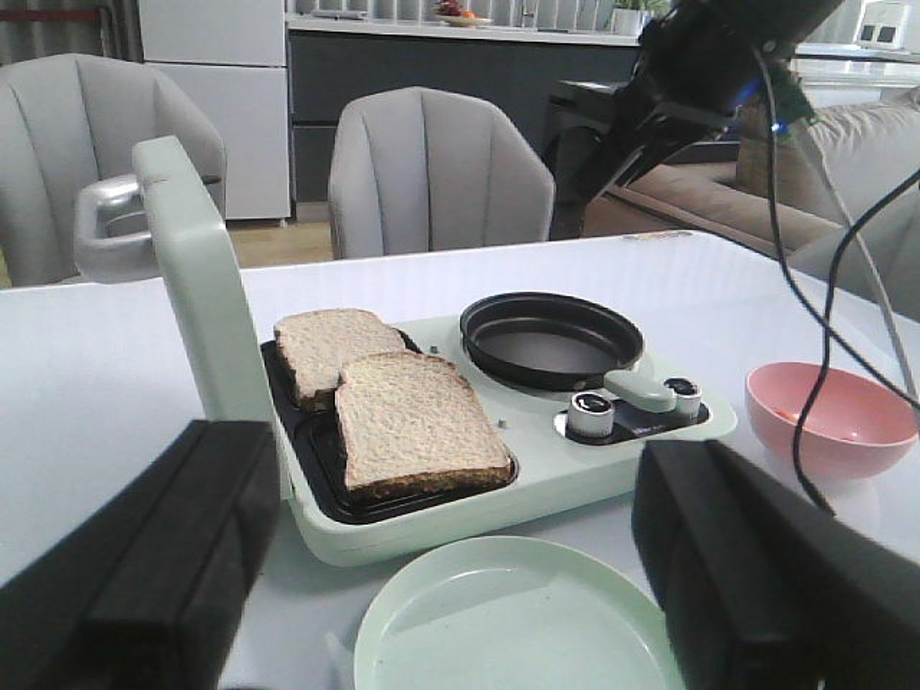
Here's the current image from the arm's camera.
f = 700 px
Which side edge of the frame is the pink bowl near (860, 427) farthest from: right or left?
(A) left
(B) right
(A)
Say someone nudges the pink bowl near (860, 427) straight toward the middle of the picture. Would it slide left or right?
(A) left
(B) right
(A)
